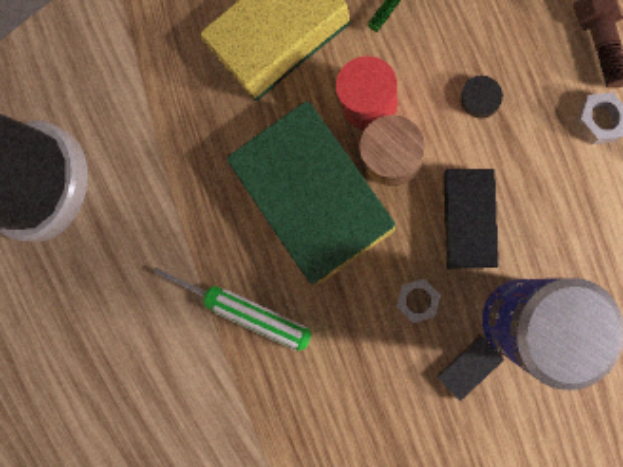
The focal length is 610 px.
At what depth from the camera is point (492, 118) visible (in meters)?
0.400

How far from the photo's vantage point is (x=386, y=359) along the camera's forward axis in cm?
39.8

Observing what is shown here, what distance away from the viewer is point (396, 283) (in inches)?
15.80

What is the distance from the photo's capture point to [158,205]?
0.431 metres

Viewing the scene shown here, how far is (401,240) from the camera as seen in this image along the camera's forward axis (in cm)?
40.3

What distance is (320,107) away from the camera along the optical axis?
16.48 inches
